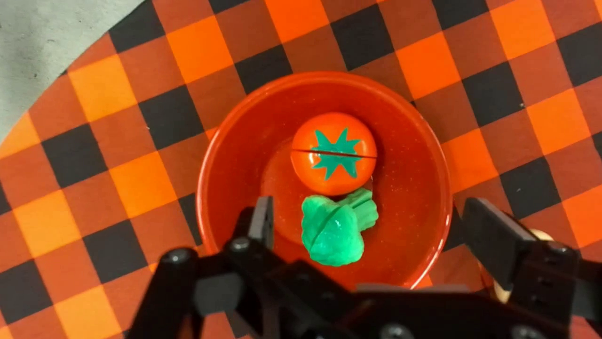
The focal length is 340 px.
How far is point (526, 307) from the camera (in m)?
0.082
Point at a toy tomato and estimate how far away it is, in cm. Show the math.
Location: (333, 153)
Endpoints: (293, 165), (374, 142)
Apparent size = √((374 − 293)² + (165 − 142)²) = 84 px
Physical size ≈ 5.7 cm
Distance = focal length × physical size ÷ apparent size = 340 × 5.7 ÷ 84 = 23.1 cm
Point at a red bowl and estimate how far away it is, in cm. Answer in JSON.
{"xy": [247, 172], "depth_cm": 25.5}
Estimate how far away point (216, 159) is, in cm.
21.9
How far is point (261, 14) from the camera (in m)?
0.266
